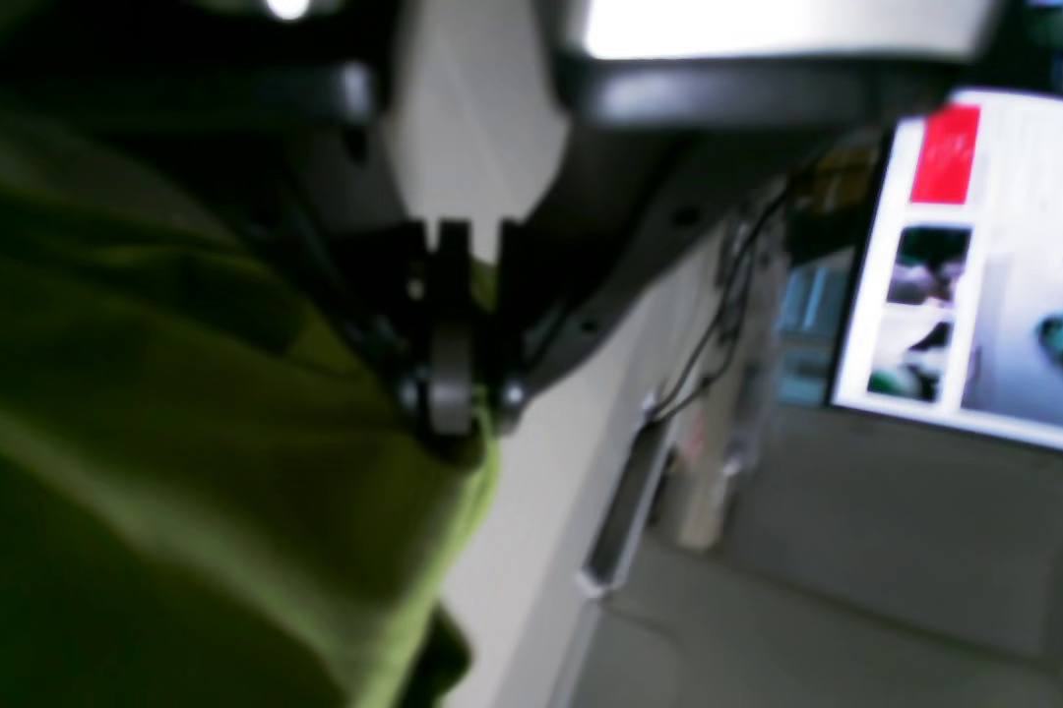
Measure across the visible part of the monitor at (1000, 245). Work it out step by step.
Actual size ≈ 39.3 cm
Edge pixels: (964, 430), (1031, 94)
Size in pixels = sqrt((1031 - 964)^2 + (430 - 94)^2) = 343 px
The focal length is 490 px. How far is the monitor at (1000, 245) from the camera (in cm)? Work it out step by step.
Distance = focal length * actual size / size in pixels = 490 * 39.3 / 343 = 56.1 cm
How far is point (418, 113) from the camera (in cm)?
24.0
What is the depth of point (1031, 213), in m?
0.56
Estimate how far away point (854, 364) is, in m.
0.63
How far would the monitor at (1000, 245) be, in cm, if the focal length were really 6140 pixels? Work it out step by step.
Distance = focal length * actual size / size in pixels = 6140 * 39.3 / 343 = 703.5 cm
